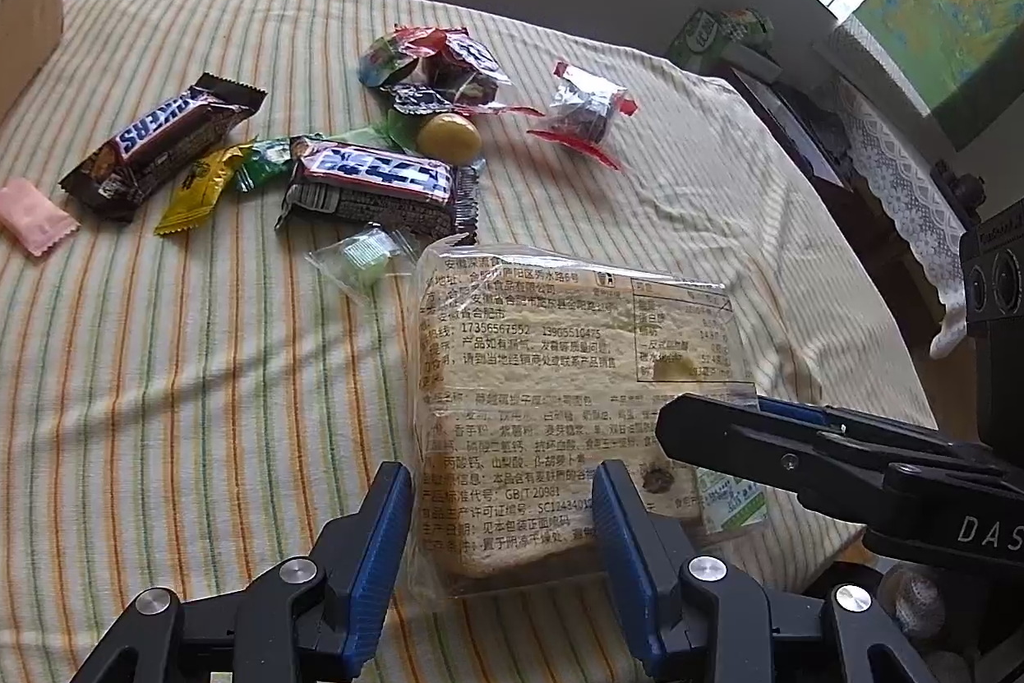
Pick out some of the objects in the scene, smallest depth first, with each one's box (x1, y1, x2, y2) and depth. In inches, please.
packaged bread: [413, 242, 754, 593]; 4.9 in
yellow candy: [155, 145, 251, 236]; 5.7 in
green candy: [234, 136, 292, 192]; 6.7 in
yellow candy: [415, 113, 482, 165]; 8.1 in
white lace cloth: [837, 78, 966, 359]; 34.9 in

